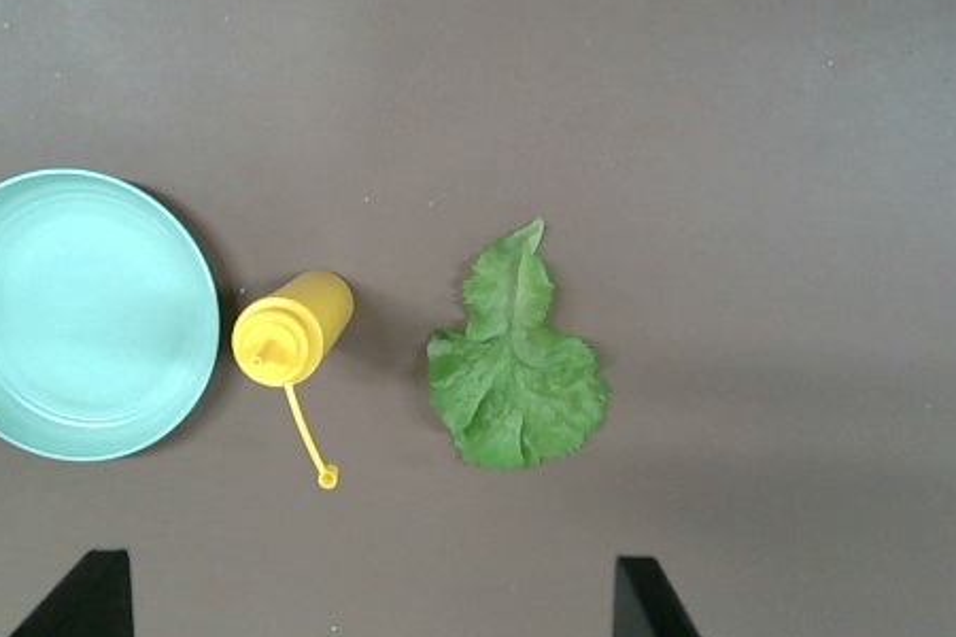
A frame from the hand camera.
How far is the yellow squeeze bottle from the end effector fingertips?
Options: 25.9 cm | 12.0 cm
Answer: 25.9 cm
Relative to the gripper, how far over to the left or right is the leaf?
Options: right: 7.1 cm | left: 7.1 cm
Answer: right: 7.1 cm
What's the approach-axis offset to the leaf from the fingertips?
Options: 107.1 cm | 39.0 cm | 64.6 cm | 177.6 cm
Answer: 39.0 cm
